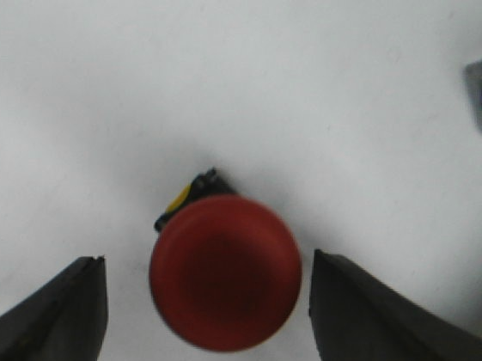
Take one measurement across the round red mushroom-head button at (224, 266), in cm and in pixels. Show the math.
True size ~ 3.8 cm
Edges: (172, 330), (271, 211)
Size in pixels = sqrt((271 - 172)**2 + (330 - 211)**2) = 155 px
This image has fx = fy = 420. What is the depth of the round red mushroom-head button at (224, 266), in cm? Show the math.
Distance from the camera = focal length * true size / size in pixels = 420 * 3.8 / 155 = 10.3 cm
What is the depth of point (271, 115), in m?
0.175
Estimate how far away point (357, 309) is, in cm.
9.6
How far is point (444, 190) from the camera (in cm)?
17.7
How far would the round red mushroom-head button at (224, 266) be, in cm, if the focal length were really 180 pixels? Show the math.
Distance from the camera = focal length * true size / size in pixels = 180 * 3.8 / 155 = 4.4 cm
